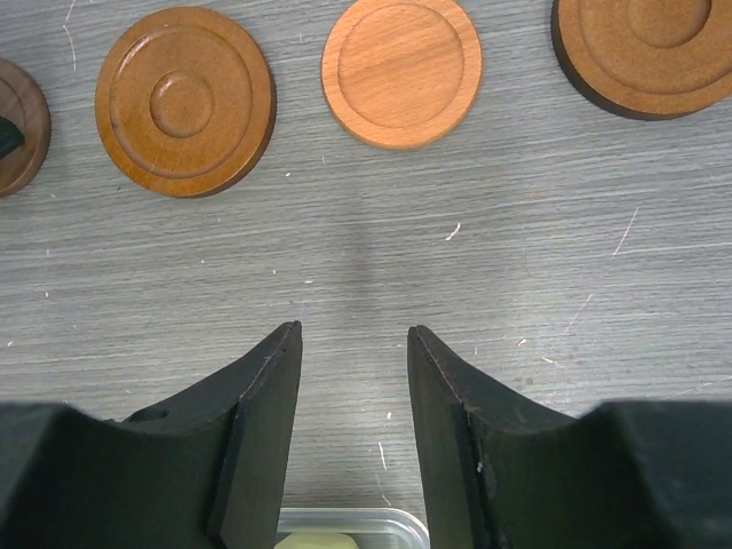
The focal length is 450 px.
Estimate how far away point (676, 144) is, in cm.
23.8
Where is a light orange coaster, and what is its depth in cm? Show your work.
Position in the image: (403, 62)
Opposite edges: (323, 74), (480, 74)
Span in the image = 480 - 323 = 157 px
Actual span: about 8.7 cm
Depth = focal length * actual span / span in the image = 450 * 8.7 / 157 = 24.9 cm
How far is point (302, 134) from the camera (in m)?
0.26
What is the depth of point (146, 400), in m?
0.28
